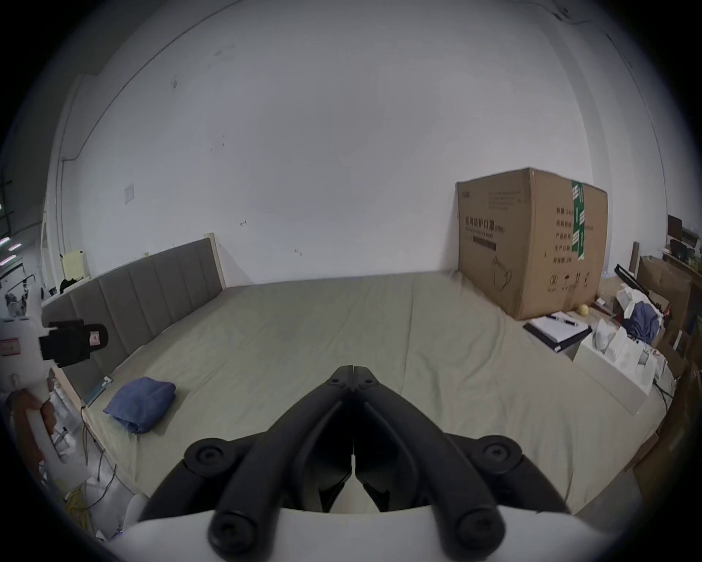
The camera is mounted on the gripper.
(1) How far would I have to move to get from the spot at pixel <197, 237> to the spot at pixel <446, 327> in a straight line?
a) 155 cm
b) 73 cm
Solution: a) 155 cm
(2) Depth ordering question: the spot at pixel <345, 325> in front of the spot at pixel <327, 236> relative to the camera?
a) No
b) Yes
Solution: b) Yes
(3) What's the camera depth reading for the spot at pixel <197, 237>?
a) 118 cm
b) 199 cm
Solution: a) 118 cm
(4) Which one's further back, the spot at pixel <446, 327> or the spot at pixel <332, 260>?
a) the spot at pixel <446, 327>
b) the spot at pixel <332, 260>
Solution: b) the spot at pixel <332, 260>
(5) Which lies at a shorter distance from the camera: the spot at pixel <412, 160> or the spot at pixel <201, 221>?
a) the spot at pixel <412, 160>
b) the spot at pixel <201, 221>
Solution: a) the spot at pixel <412, 160>
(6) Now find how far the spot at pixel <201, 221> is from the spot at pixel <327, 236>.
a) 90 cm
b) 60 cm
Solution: a) 90 cm
